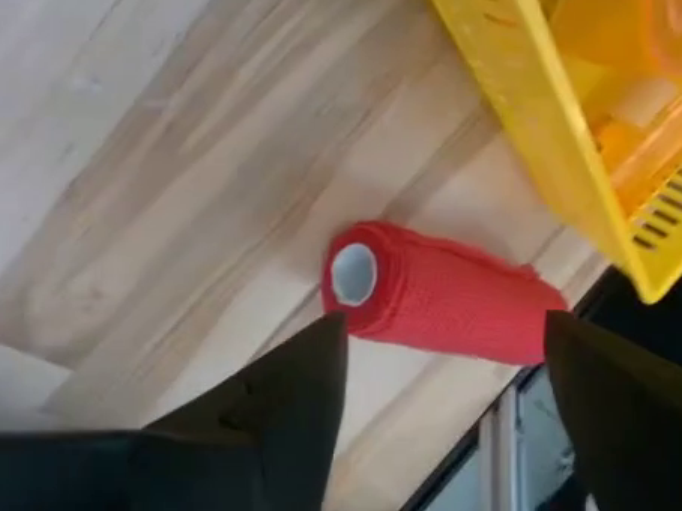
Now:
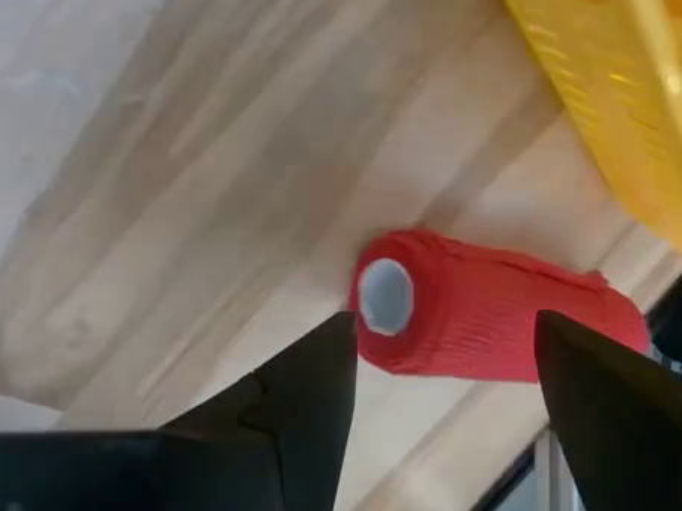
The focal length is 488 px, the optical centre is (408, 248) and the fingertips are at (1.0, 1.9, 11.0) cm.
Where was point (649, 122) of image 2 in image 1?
[562, 143]
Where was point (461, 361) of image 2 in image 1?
[416, 332]
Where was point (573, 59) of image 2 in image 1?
[507, 90]
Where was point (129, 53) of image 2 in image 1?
[157, 68]
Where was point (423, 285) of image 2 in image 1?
[385, 266]
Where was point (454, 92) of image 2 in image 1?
[411, 112]
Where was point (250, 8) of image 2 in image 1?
[253, 38]
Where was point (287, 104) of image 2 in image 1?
[277, 116]
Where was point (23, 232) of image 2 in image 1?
[57, 209]
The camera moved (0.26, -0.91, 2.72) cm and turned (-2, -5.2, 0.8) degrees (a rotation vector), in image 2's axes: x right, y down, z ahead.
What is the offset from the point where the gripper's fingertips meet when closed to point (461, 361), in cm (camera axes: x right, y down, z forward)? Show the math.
In image 1: (416, 332)
Lens distortion: small
Corrected for the turn = (416, 332) rotated by (2, 5.2, -0.8) degrees = (461, 315)
Shift in y = 315 − 361 = -46 px
Pixels from centre = 315 − 248 = 67 px
Depth = (focal length × move down − pixels from centre × move ahead) / shift = (488 × (-0.91) − 67 × 2.72) / (-46) = (-444.08 − 182.24) / (-46) = -626.32 / (-46) = 13.6 cm
Right of the camera = (x − centre x) × depth / focal length = (461 − 408) × 13.6 / 488 = 1.5 cm
Down from the camera = (y − centre y) × depth / focal length = (361 − 248) × 13.6 / 488 = 3.1 cm
From the fingertips = (right, down, depth) − fingertips = (1.5, 3.1, 13.6) − (1.0, 1.9, 11.0) = (0.5, 1.2, 2.6) cm
Between the fingers? no
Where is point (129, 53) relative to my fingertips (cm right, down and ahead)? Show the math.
In image 1: (157, 68)
Lens distortion: small
Corrected for the turn = (157, 68) rotated by (2, 5.2, -0.8) degrees = (205, 59)
Shift in x = 205 − 129 = 76 px
Pixels from centre = 205 − 408 = -203 px
Depth = (focal length × move right − pixels from centre × move ahead) / shift = (488 × 0.26 − (-203) × 2.72) / 76 = (126.88 − (-552.16)) / 76 = 679.04 / 76 = 8.9 cm
Right of the camera = (x − centre x) × depth / focal length = (129 − 408) × 8.9 / 488 = -5.1 cm
Down from the camera = (y − centre y) × depth / focal length = (53 − 248) × 8.9 / 488 = -3.6 cm
From the fingertips = (right, down, depth) − fingertips = (-5.1, -3.6, 8.9) − (1.0, 1.9, 11.0) = (-6.1, -5.5, -2.1) cm
Between the fingers? no
